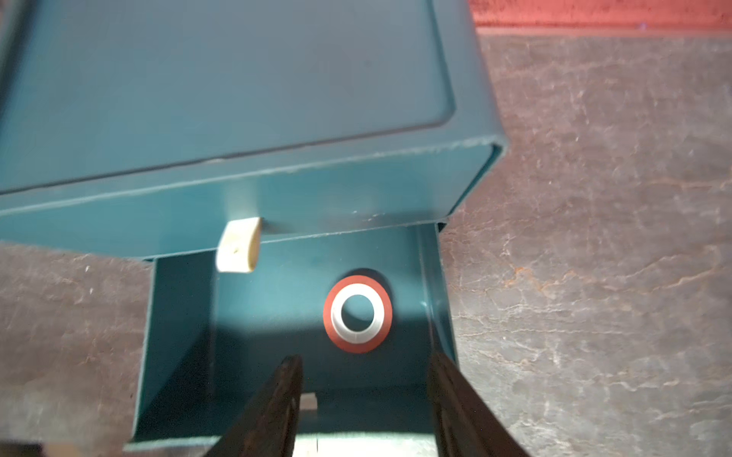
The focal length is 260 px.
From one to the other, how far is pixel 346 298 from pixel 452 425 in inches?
5.08

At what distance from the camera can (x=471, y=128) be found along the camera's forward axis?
72 mm

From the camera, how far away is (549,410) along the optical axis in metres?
0.24

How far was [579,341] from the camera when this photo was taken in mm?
249

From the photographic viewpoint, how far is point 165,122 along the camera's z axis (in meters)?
0.09

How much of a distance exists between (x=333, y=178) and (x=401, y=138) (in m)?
0.03

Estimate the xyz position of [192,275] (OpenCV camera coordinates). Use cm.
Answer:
(-12.7, 3.7, 19.3)

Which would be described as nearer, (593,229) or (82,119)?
(82,119)

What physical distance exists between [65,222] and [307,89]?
0.10 m

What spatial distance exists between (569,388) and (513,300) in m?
0.08

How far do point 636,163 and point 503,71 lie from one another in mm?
179

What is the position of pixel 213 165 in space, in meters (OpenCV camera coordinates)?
(-0.046, -0.017, 0.080)

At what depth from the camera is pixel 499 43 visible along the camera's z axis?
34.4cm

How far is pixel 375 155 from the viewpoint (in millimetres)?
75

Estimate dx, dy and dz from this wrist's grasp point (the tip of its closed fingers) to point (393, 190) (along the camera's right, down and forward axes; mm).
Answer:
(12, -62, 2)

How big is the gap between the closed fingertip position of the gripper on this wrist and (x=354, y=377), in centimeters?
11.2

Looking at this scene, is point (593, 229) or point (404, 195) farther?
point (593, 229)

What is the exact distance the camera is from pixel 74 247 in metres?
0.12

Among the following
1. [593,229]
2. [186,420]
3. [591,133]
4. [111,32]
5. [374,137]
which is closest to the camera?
[374,137]

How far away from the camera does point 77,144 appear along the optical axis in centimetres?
8.9

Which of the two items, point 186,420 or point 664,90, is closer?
point 186,420

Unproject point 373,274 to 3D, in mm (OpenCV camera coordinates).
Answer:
(10, 38, 206)

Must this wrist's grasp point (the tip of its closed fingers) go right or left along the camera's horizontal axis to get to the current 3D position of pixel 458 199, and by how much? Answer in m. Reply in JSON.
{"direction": "right", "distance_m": 0.042}

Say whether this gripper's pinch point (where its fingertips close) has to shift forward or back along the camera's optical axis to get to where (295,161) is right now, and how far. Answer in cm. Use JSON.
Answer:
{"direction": "back", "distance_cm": 1.7}

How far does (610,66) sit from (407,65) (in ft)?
1.31

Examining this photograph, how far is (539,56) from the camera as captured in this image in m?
0.33

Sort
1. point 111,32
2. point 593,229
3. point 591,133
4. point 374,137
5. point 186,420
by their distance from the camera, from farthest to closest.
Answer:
point 591,133 > point 593,229 > point 186,420 > point 111,32 > point 374,137
